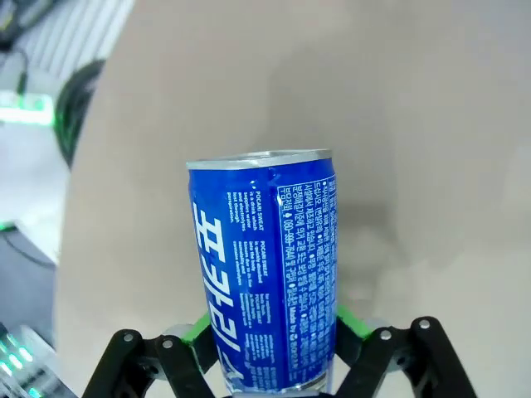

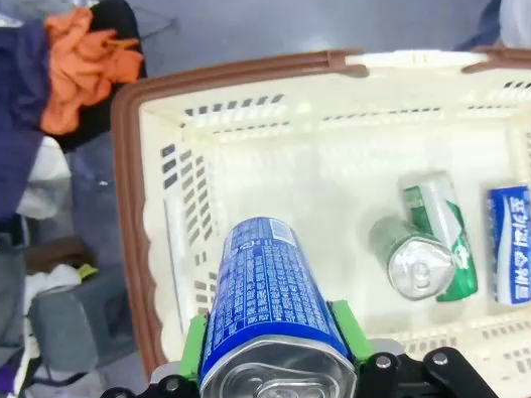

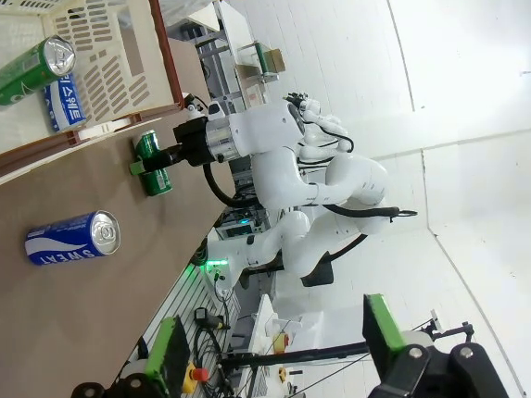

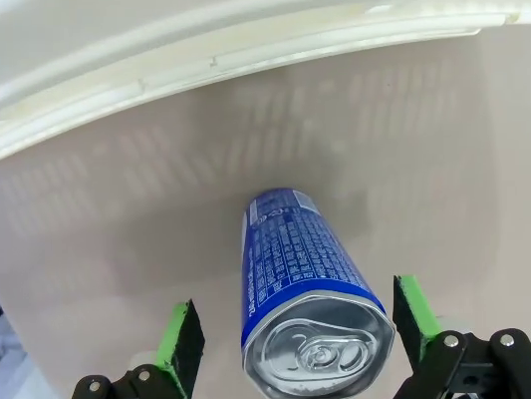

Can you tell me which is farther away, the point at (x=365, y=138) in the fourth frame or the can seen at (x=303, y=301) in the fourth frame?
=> point at (x=365, y=138) in the fourth frame
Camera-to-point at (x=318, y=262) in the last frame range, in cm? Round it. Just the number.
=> 13
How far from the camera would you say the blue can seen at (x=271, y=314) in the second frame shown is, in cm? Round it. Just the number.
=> 11
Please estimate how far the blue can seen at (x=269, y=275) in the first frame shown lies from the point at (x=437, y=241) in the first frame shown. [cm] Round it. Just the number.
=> 18
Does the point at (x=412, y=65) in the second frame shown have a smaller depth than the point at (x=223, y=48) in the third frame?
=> Yes.
